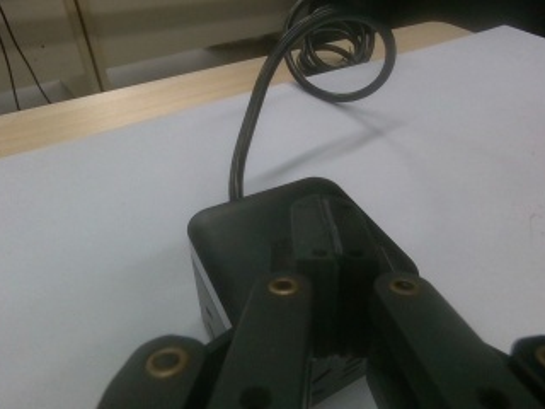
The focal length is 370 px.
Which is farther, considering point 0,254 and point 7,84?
point 7,84

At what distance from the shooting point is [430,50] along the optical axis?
0.404 m

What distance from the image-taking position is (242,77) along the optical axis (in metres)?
0.378

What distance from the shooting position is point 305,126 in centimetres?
27.6

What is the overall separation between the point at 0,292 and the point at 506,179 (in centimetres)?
29.3

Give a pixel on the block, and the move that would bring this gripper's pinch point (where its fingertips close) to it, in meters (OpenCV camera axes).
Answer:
(242,236), offset (-0.023, 0.003, 0.007)

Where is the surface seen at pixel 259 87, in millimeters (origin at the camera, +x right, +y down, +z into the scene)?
(-7, -62, 197)

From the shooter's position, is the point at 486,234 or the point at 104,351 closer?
the point at 104,351

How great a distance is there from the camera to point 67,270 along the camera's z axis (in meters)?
0.177

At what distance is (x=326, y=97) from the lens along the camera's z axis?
303 mm

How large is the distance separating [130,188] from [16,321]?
0.088 meters

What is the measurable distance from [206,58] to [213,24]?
181 millimetres

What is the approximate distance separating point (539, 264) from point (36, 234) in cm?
26.2

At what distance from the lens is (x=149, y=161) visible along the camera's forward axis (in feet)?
0.776

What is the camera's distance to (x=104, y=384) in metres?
0.140

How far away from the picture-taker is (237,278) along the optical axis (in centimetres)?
8.9

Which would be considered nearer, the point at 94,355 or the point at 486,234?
the point at 94,355

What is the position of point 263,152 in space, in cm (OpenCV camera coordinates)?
(-0.6, -3.5, 24.9)
